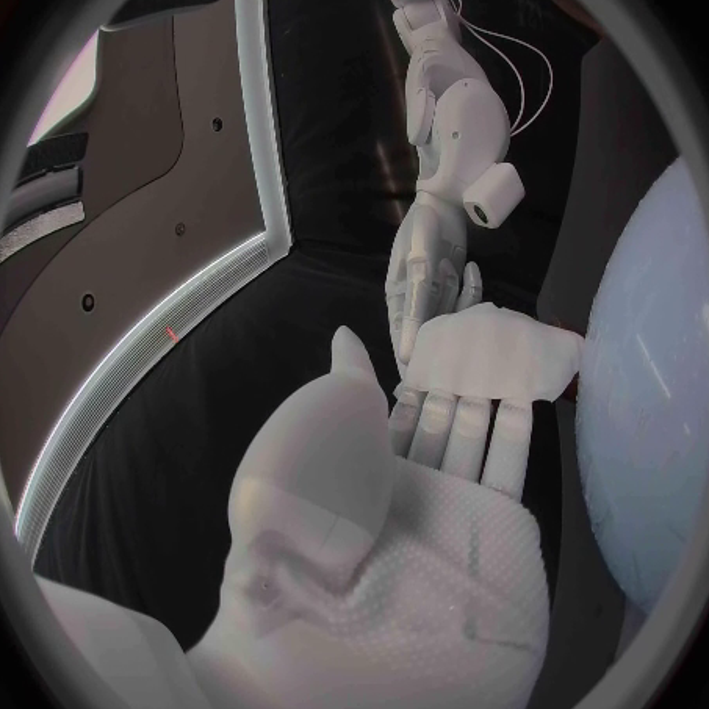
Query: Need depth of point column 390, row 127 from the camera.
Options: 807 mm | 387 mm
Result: 807 mm
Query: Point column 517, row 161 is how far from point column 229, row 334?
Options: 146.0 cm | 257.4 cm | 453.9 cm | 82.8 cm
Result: 146.0 cm
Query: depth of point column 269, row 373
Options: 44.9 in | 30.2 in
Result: 30.2 in
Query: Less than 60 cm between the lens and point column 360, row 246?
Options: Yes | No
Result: No
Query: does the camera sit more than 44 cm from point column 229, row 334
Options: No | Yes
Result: Yes
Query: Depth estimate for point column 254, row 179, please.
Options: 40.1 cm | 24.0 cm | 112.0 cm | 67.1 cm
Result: 112.0 cm
